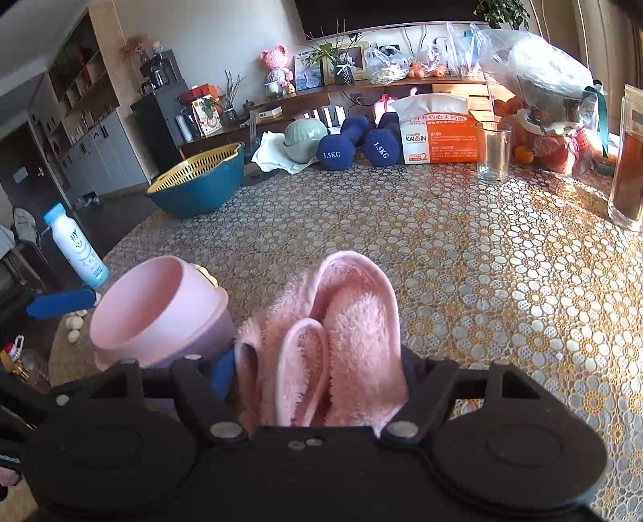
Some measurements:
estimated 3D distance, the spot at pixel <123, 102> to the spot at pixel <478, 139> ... 3.146 meters
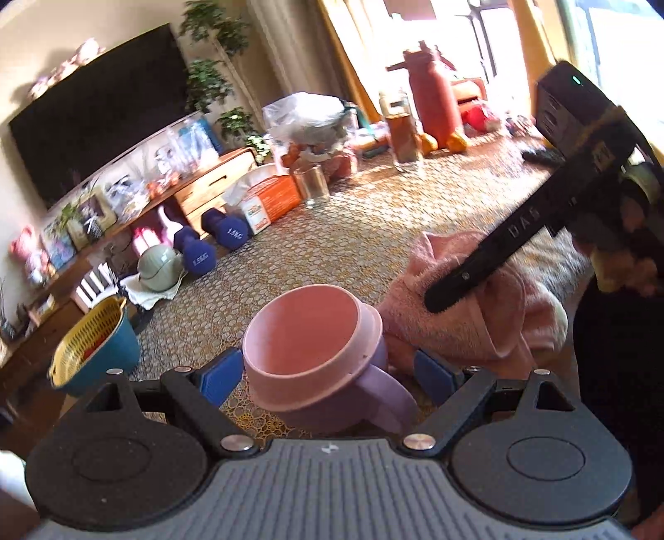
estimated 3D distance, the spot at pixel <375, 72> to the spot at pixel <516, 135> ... 1.209 meters
